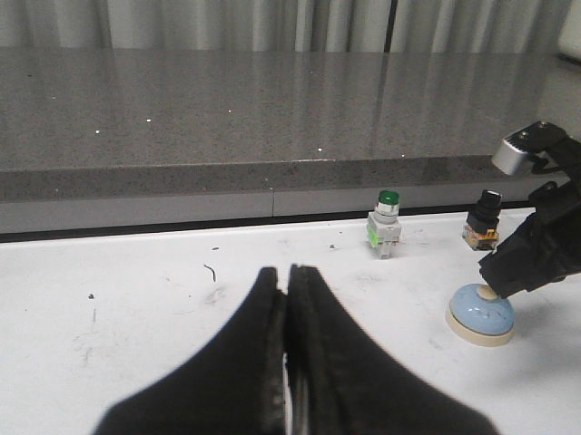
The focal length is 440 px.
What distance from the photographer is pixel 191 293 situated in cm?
47.7

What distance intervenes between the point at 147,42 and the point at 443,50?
0.761 metres

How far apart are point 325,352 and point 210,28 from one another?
110.3cm

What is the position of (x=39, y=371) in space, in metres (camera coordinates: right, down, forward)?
(-0.216, 0.149, 0.384)

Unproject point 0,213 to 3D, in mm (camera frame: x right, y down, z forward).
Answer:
(-342, 19, 529)

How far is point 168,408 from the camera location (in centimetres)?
5.9

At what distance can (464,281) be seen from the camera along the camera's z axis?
0.513 metres

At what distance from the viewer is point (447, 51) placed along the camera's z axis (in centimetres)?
121.2

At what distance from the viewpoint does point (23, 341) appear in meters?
0.412

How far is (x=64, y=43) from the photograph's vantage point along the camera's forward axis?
1037 millimetres

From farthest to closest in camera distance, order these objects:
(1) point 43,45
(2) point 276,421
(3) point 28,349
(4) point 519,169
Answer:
(1) point 43,45 → (3) point 28,349 → (4) point 519,169 → (2) point 276,421

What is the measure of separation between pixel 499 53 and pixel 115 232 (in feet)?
3.768

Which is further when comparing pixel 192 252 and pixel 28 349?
pixel 192 252

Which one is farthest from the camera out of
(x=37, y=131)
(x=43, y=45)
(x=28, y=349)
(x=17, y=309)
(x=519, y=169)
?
(x=43, y=45)

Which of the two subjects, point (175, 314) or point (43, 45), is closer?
point (175, 314)

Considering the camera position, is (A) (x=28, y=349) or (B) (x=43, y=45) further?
(B) (x=43, y=45)

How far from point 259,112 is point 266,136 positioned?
0.325 ft

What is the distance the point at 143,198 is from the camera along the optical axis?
552 millimetres

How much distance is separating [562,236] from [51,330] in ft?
1.474

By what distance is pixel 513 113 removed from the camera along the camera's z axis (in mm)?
754

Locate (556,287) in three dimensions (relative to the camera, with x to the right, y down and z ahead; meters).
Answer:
(0.301, 0.103, 0.510)

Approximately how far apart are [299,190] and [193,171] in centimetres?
13.8

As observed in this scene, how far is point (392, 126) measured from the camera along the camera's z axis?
67.6cm
